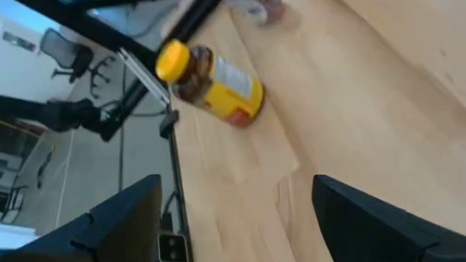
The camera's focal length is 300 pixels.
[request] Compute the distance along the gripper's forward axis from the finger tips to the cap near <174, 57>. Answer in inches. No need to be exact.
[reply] 10 inches.
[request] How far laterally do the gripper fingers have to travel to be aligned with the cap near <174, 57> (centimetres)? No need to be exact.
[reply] Roughly 5 centimetres left.
